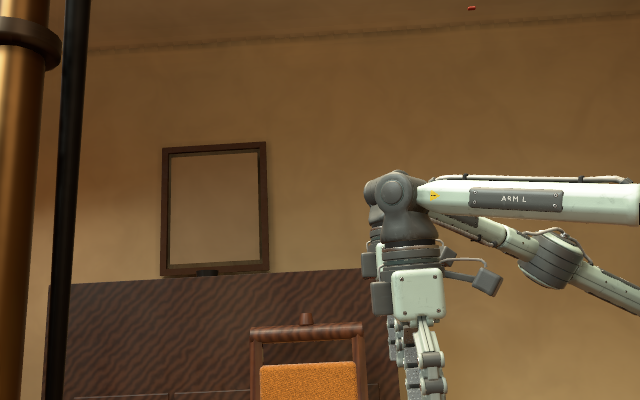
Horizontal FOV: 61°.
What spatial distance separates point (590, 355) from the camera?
3.29 meters

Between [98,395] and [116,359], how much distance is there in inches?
6.44

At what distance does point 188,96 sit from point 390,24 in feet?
4.88

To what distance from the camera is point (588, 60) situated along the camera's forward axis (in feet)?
12.26

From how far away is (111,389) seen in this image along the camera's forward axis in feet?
7.78

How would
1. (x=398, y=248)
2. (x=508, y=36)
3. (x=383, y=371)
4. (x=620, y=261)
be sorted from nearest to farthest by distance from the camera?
1. (x=398, y=248)
2. (x=383, y=371)
3. (x=620, y=261)
4. (x=508, y=36)

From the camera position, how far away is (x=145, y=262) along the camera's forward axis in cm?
355.1

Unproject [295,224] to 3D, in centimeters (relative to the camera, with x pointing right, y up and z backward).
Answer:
(-16.0, -16.0, -356.4)

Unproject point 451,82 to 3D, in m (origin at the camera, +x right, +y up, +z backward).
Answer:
(0.900, 0.804, -3.745)

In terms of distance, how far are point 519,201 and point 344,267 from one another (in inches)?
117.59

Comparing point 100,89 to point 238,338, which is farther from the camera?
point 100,89

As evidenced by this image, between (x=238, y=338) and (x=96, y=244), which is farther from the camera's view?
(x=96, y=244)

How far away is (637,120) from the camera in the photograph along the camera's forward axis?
142.59 inches

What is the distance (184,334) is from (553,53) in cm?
303.7

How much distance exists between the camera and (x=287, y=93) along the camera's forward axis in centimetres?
378.1

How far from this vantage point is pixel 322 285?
7.981 ft

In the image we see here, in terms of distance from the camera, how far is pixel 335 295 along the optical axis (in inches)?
95.26

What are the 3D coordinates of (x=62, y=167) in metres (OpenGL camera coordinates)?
(-0.360, 0.045, -0.766)

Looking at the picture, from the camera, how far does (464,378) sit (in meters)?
3.30

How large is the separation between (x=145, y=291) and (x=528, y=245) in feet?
6.41

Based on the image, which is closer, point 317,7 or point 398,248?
point 398,248

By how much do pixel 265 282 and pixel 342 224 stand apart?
1188mm

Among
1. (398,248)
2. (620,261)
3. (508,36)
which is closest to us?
(398,248)
